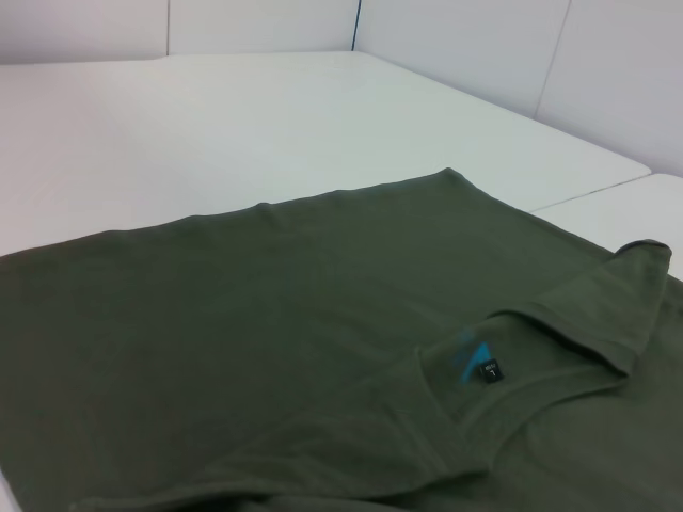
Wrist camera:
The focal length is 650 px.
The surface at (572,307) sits 50.1 centimetres from the camera.
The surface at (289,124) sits 78.3 centimetres from the camera.
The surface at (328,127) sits 79.6 centimetres from the camera.
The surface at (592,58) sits 90.1 centimetres from the camera.
